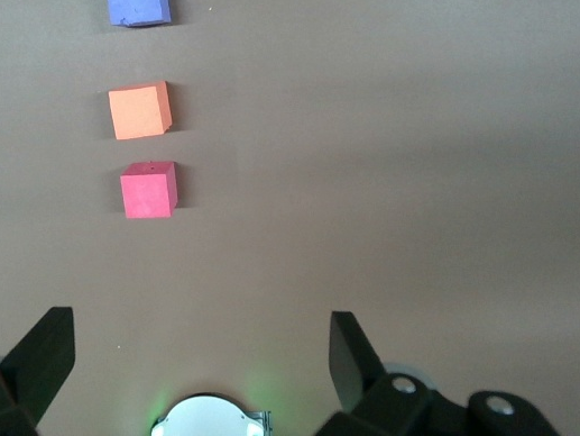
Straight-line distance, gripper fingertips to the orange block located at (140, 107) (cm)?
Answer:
Around 39.8 cm to the orange block located at (140, 107).
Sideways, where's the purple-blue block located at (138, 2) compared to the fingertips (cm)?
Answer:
9.5 cm left, approximately.
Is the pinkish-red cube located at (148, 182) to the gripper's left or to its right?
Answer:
The answer is left.
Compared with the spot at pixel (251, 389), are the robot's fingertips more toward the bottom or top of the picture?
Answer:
The robot's fingertips are nearer the top of the picture than the spot at pixel (251, 389).
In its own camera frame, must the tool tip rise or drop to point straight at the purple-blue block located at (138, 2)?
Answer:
Looks like up.
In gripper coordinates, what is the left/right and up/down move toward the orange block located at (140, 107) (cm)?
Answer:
To center the orange block located at (140, 107) on the tool axis, the gripper moves 9.8 cm left and 10.7 cm up.
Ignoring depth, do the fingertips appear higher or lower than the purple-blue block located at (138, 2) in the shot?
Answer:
The fingertips are lower in the shot.
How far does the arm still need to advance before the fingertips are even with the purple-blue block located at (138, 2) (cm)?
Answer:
35.1 cm forward.
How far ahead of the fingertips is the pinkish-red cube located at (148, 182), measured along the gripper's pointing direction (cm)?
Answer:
Still 39.2 cm.
